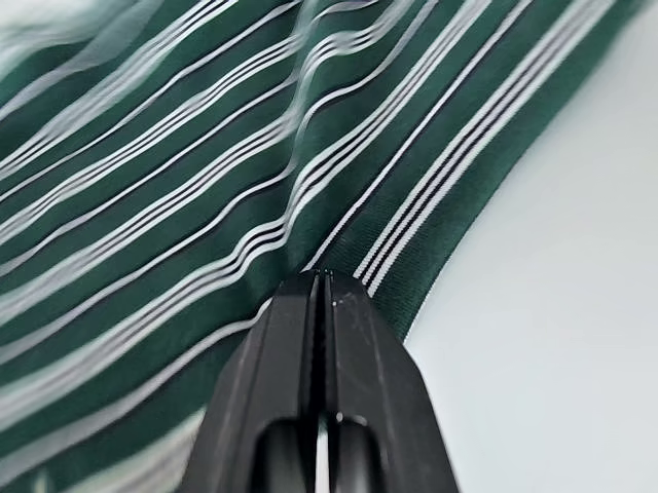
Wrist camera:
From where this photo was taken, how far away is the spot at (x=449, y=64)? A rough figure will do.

11 centimeters

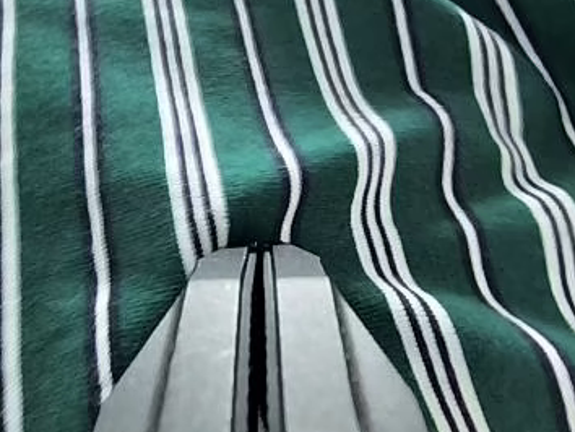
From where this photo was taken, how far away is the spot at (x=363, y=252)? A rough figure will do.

12 centimeters

